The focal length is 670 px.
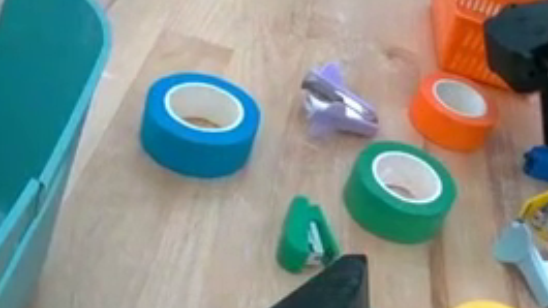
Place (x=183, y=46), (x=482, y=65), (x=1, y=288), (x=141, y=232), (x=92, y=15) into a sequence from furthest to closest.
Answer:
1. (x=482, y=65)
2. (x=183, y=46)
3. (x=141, y=232)
4. (x=92, y=15)
5. (x=1, y=288)

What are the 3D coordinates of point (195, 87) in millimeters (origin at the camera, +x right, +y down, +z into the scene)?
(-42, -37, 399)

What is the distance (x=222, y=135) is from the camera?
1.224ft

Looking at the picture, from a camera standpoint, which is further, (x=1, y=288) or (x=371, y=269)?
(x=371, y=269)

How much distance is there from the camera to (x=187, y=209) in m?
0.360

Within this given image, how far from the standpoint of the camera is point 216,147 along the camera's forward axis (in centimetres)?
36.9

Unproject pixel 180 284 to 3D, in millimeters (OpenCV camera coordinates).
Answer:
(-40, 60, 322)

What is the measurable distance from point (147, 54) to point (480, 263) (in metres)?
0.248

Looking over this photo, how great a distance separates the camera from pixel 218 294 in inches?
12.68

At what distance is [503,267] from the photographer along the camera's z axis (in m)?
0.378

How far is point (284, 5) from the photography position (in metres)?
0.553

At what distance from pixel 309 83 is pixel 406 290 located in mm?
157

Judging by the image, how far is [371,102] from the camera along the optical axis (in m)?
0.477

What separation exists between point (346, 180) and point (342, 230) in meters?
0.041

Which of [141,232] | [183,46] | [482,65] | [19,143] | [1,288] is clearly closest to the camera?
[1,288]

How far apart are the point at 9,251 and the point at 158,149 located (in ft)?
0.635

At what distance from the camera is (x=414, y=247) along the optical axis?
37.5 centimetres

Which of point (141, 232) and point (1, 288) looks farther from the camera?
point (141, 232)

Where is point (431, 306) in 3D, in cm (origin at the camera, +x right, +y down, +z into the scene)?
(8.3, 8.1, 34.3)

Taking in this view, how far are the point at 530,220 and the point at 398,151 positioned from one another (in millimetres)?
97

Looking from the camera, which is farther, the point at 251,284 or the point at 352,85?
the point at 352,85

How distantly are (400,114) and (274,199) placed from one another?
141 millimetres

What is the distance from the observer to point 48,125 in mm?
291
